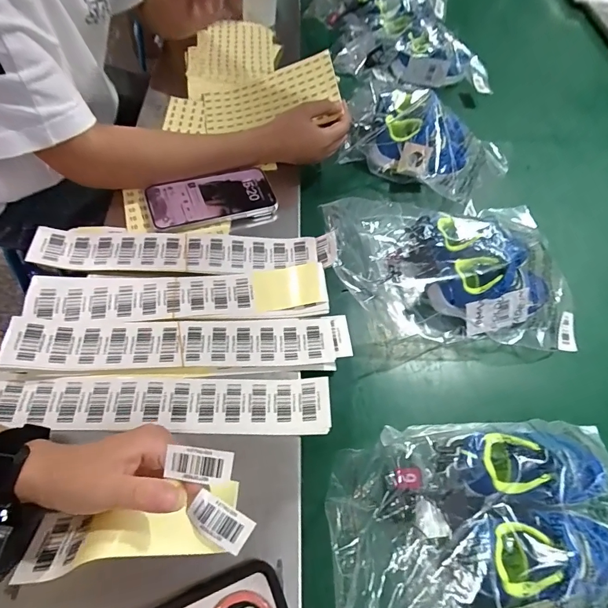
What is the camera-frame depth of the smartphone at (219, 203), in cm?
48.9
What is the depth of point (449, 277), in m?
0.440
